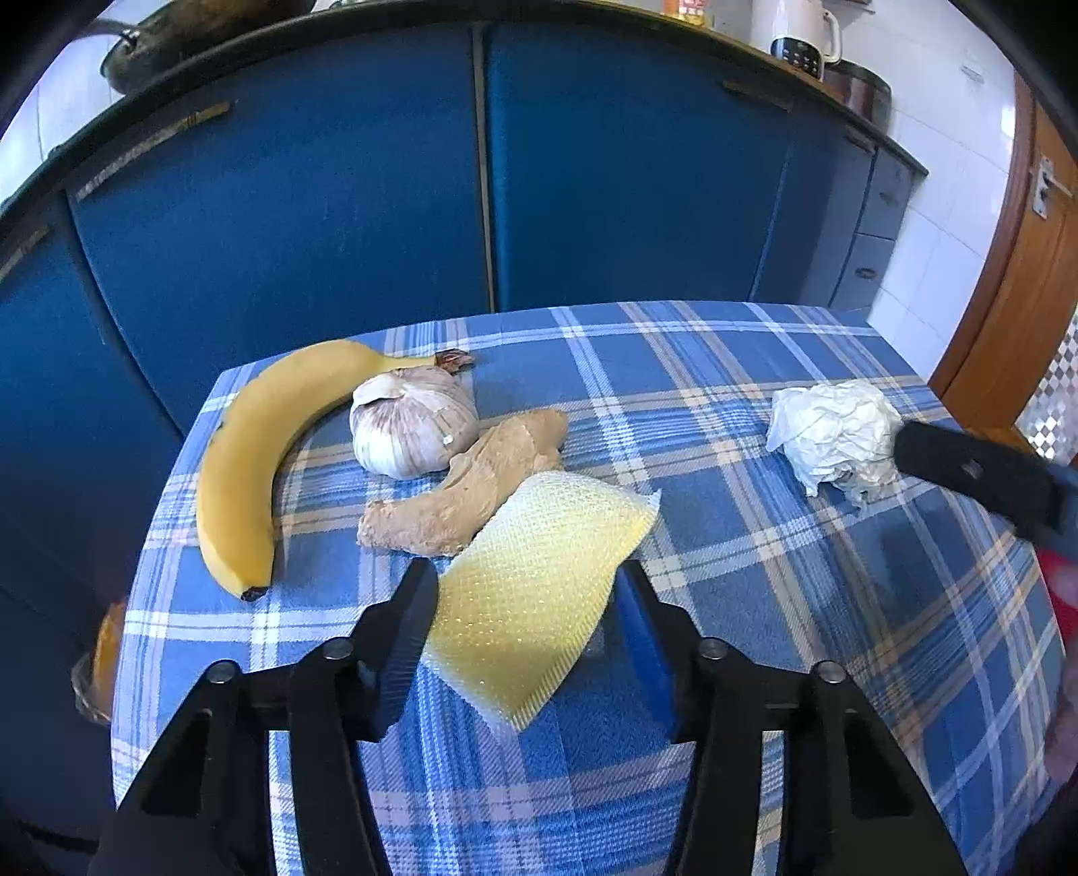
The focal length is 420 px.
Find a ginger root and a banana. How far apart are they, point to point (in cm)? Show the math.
Ginger root: pixel (439, 521), depth ≈ 14.0 cm
Banana: pixel (304, 385), depth ≈ 17.8 cm
Difference across the image ≈ 9.7 cm
Depth difference = 17.8 − 14.0 = 3.8 cm
Straight-line distance = √(difference across the image² + depth difference²) = √(9.7² + 3.8²) = 10.4 cm
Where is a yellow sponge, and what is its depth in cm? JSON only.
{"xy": [522, 600], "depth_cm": 11.6}
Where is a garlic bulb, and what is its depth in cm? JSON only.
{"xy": [413, 418], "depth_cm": 15.4}
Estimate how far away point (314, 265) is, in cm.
30.3
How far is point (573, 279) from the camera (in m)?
0.440
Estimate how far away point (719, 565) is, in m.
0.142
